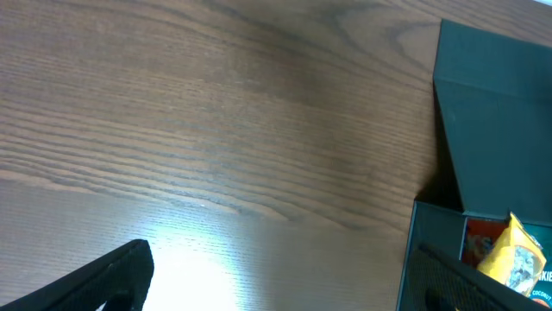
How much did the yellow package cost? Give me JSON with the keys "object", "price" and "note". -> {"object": "yellow package", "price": null, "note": "The photo doesn't show what it cost, so I can't tell."}
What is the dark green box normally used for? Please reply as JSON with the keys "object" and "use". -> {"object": "dark green box", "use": "holding and storing items"}
Using depth, how far is point column 104, row 117 from point column 422, row 72? I need it in cm. Tell me briefly. -> approx 38.9 cm
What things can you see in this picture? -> A wooden surface, an open dark green box with colourful packages inside, and two black gripper fingers.
Estimate depth: the container at column 495, row 130. I need it in cm. Answer in a sentence. -> The camera is 35.1 cm from the container at column 495, row 130.
Camera distance of point column 9, row 116? I need it in cm. Tell me briefly. -> Maybe 28.8 cm.
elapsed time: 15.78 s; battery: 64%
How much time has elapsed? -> 15.78 s
